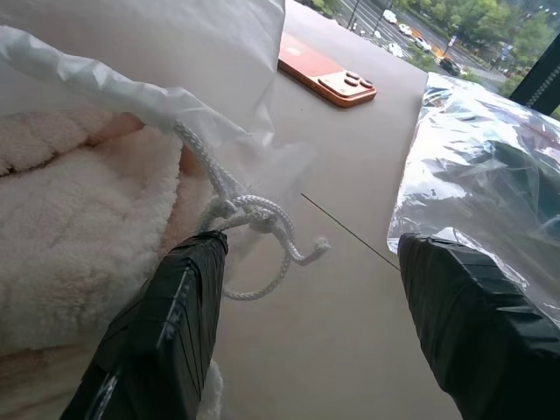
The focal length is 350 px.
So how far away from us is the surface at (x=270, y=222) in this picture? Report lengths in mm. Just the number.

106

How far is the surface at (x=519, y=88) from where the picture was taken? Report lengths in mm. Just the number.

674

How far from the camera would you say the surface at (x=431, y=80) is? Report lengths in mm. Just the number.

421

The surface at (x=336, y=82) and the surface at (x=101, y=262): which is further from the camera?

surface at (x=336, y=82)

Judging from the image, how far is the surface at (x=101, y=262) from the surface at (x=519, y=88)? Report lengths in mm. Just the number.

824

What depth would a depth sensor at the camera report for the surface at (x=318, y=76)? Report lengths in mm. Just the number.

359

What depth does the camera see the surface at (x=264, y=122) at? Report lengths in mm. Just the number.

206

